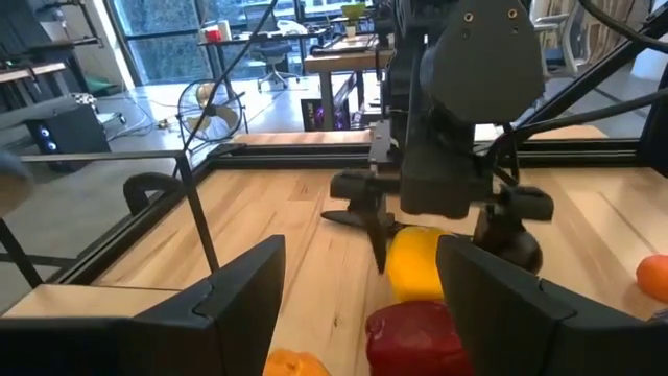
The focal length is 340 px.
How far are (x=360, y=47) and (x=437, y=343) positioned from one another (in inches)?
73.27

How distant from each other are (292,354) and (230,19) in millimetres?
4658

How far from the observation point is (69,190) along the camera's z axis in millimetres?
2673

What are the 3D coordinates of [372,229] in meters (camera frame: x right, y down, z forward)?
(0.033, 0.035, 0.311)

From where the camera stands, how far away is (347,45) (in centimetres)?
197.2

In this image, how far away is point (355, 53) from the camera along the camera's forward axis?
5.802 ft

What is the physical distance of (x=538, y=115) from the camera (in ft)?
1.631

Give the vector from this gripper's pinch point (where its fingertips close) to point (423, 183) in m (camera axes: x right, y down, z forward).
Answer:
(0.054, -0.025, 0.139)

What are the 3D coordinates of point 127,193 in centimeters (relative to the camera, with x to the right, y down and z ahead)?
(-34.7, 0.4, 56.0)

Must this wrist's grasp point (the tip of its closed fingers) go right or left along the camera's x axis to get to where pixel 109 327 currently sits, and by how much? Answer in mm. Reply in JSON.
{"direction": "left", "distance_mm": 33}

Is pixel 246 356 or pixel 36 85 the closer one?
pixel 246 356

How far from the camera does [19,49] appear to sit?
120.72 inches

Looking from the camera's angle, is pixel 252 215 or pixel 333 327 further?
pixel 252 215

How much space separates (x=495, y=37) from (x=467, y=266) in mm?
157

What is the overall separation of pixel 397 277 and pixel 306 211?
235mm

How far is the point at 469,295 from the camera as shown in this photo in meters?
0.085

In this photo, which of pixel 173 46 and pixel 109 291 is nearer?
pixel 109 291

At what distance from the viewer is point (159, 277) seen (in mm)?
395

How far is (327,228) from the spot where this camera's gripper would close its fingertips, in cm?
34.0

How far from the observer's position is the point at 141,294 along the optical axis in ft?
1.014

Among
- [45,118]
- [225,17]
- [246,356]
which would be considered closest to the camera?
[246,356]

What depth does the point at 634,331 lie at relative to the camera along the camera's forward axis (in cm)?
4.5

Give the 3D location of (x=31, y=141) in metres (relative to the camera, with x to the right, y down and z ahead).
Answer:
(-2.731, -0.448, 3.001)

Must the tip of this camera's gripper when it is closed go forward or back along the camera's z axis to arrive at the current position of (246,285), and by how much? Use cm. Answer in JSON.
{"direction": "back", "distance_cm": 3.9}

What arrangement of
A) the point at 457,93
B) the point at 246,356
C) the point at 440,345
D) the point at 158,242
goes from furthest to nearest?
the point at 158,242 > the point at 440,345 > the point at 457,93 > the point at 246,356

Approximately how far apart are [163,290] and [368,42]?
6.393ft

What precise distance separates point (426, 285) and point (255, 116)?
3.549m
